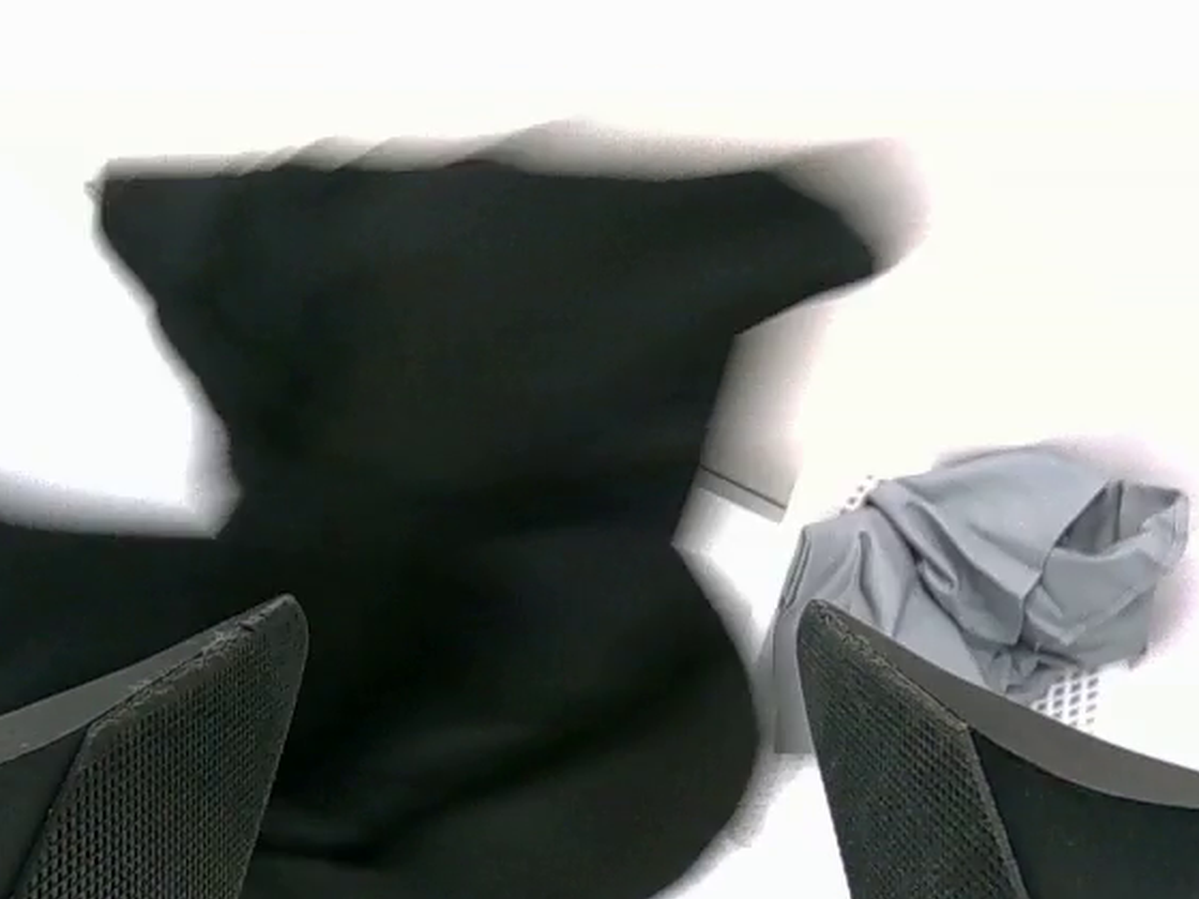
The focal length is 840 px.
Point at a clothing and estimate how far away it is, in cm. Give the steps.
Position in the image: (1013, 566)
Edges: (775, 628), (1186, 534)
Apparent size = √((1186 − 775)² + (628 − 534)²) = 422 px
True size ≈ 26.9 cm
Distance = focal length × true size ÷ apparent size = 840 × 26.9 ÷ 422 = 53.5 cm
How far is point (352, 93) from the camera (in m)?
0.575
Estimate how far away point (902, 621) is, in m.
0.610
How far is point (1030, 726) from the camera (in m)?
0.087
